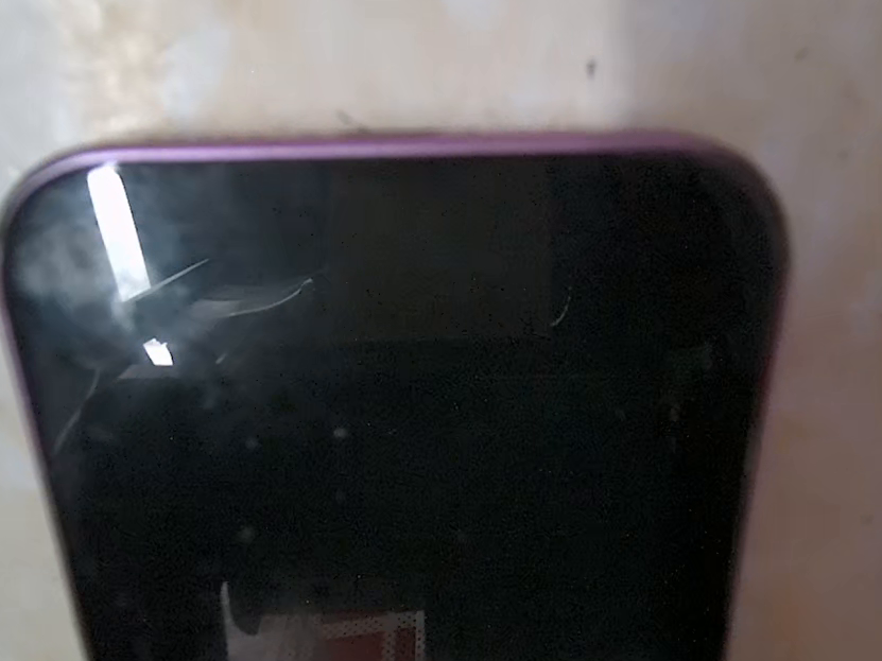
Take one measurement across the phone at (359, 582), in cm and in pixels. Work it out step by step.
Physical span ~ 7.7 cm
Endpoints: (70, 585), (732, 579)
Span in pixels = sqrt((732 - 70)**2 + (585 - 579)**2) = 662 px
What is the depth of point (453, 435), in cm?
7.5
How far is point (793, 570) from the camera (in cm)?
8.9
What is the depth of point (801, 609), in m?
0.092
